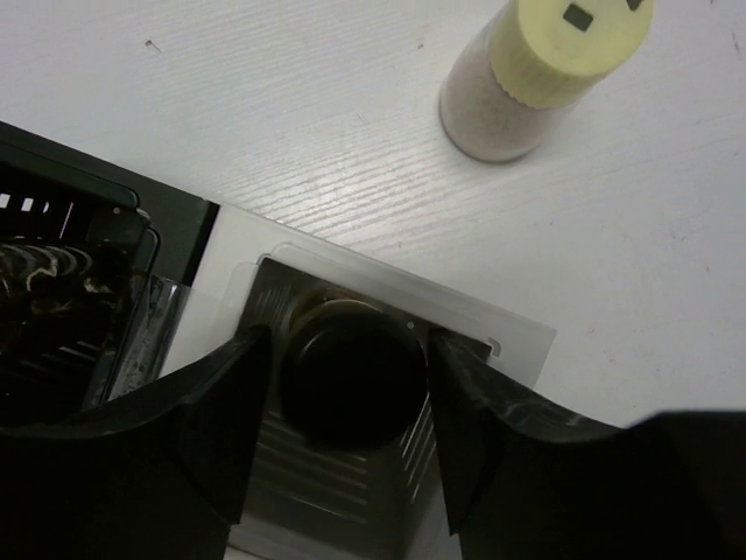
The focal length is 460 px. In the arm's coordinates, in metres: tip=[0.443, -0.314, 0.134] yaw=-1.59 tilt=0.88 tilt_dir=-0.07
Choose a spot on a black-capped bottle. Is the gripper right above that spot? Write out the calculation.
Black-capped bottle: pixel (350, 379)
Where the gripper would land: (347, 335)
Error right in the picture ~ 0.000 m
Error up in the picture ~ -0.009 m
Picture right, in the arm's axes = (cos(yaw), sin(yaw)) = (cos(-1.59), sin(-1.59)) = (-0.019, -1.000)
Picture up, in the arm's axes = (-sin(yaw), cos(yaw)) = (1.000, -0.019)
Move = error right * picture right + error up * picture up = 0.000 * (-0.019, -1.000) + (-0.009) * (1.000, -0.019) = (-0.009, 0.000) m
Target = tip + move = (0.443, -0.314) + (-0.009, 0.000) = (0.434, -0.314) m
Distance to move = sqrt((-0.009)**2 + 0.000**2) = 0.009 m
Lined up (within 0.02 m)? 0.009 < 0.02, so yes
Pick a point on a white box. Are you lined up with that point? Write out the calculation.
White box: pixel (513, 338)
Where the gripper would land: (347, 335)
Error right in the picture ~ 0.049 m
Error up in the picture ~ 0.001 m
Picture right, in the arm's axes = (cos(yaw), sin(yaw)) = (cos(-1.59), sin(-1.59)) = (-0.019, -1.000)
Picture up, in the arm's axes = (-sin(yaw), cos(yaw)) = (1.000, -0.019)
Move = error right * picture right + error up * picture up = 0.049 * (-0.019, -1.000) + 0.001 * (1.000, -0.019) = (0.000, -0.049) m
Target = tip + move = (0.443, -0.314) + (0.000, -0.049) = (0.443, -0.363) m
Distance to move = sqrt(0.000**2 + (-0.049)**2) = 0.049 m
Lined up (within 0.02 m)? 0.049 >= 0.02, so no
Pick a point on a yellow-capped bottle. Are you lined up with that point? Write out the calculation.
Yellow-capped bottle: pixel (536, 70)
Where the gripper would land: (347, 335)
Error right in the picture ~ 0.066 m
Error up in the picture ~ 0.092 m
Picture right, in the arm's axes = (cos(yaw), sin(yaw)) = (cos(-1.59), sin(-1.59)) = (-0.019, -1.000)
Picture up, in the arm's axes = (-sin(yaw), cos(yaw)) = (1.000, -0.019)
Move = error right * picture right + error up * picture up = 0.066 * (-0.019, -1.000) + 0.092 * (1.000, -0.019) = (0.091, -0.068) m
Target = tip + move = (0.443, -0.314) + (0.091, -0.068) = (0.534, -0.382) m
Distance to move = sqrt(0.091**2 + (-0.068)**2) = 0.114 m
Lined up (within 0.02 m)? 0.114 >= 0.02, so no
